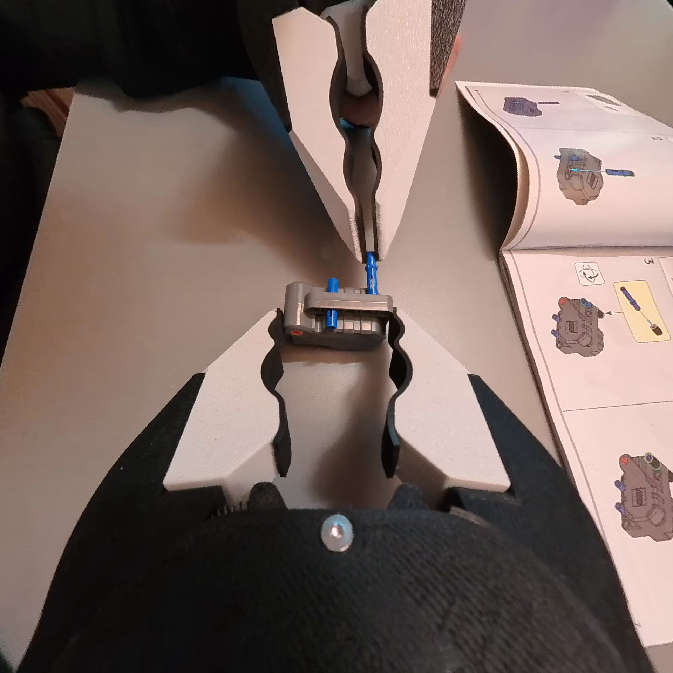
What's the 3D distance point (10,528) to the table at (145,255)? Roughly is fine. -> 6 inches
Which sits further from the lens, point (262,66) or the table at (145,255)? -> the table at (145,255)
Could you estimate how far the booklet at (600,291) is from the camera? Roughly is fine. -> 7 inches
